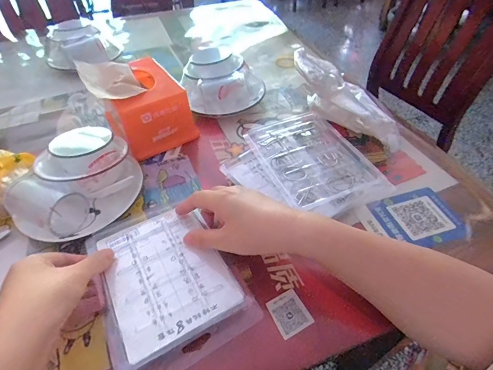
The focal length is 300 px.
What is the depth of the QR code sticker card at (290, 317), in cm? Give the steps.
Edges: (278, 295), (299, 332)
True size ≈ 4.3 cm
Size in the image = √((299 − 278)² + (332 − 295)²) = 43 px
Depth = focal length × true size ÷ size in the image = 300 × 4.3 ÷ 43 = 30.0 cm
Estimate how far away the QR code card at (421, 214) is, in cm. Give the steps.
Edges: (361, 221), (468, 231)
True size ≈ 13.7 cm
Size in the image = √((468 − 361)² + (231 − 221)²) = 107 px
Depth = focal length × true size ÷ size in the image = 300 × 13.7 ÷ 107 = 38.4 cm
